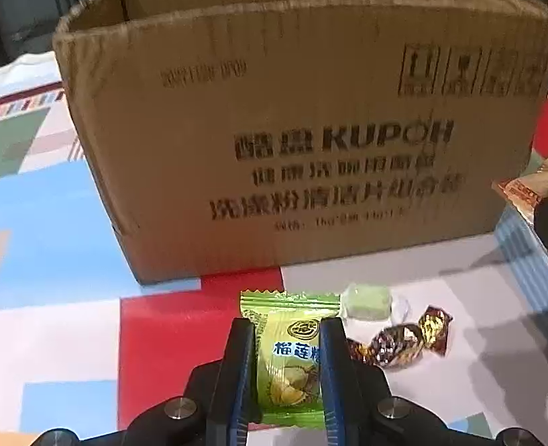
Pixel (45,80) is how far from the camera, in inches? approximately 18.6 in
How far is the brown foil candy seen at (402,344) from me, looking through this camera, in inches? approximately 7.4 in
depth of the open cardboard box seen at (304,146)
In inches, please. approximately 7.0 in
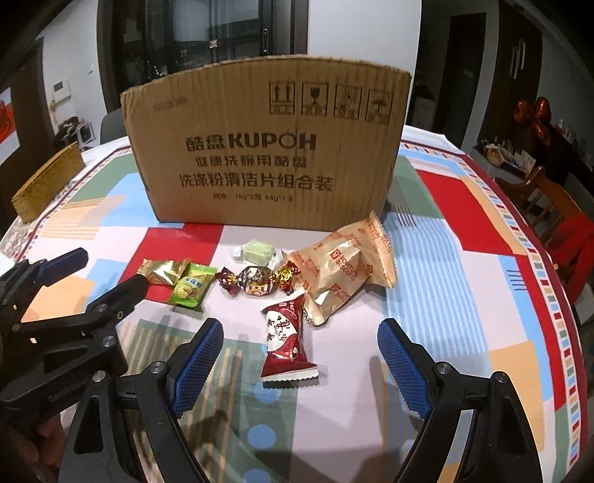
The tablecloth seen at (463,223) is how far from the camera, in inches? approximately 9.4 in
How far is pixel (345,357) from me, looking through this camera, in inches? approximately 5.5 in
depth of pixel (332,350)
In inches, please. approximately 5.7 in
